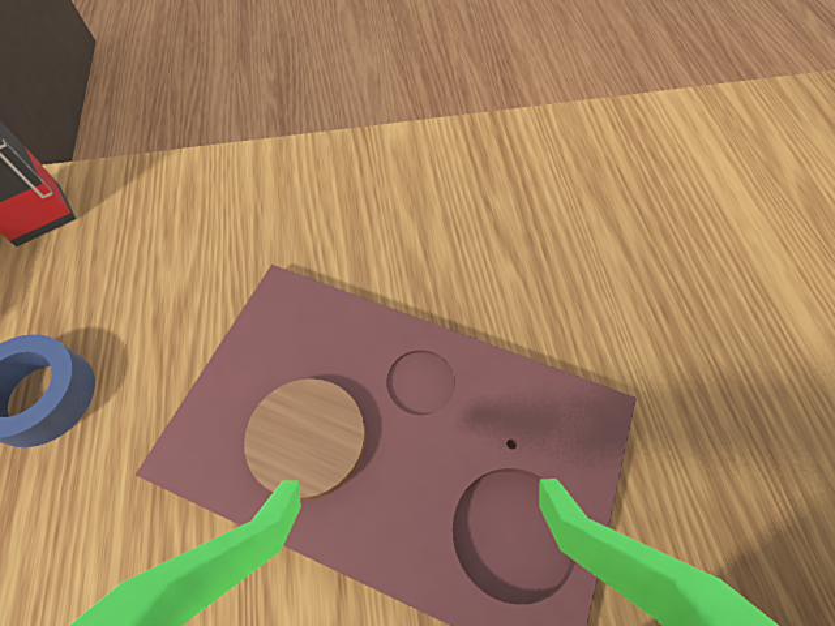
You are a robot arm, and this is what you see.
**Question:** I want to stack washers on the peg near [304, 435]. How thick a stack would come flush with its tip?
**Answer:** approximately 8 mm

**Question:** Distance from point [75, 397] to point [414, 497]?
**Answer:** approximately 166 mm

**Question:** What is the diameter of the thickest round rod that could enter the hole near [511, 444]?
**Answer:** approximately 5 mm

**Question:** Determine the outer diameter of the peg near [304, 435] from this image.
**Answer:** approximately 52 mm

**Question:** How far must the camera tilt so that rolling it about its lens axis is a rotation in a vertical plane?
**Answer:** approximately 62°

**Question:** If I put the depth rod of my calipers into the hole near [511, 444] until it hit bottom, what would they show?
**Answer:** approximately 7 mm

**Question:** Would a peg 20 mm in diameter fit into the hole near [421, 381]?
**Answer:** yes

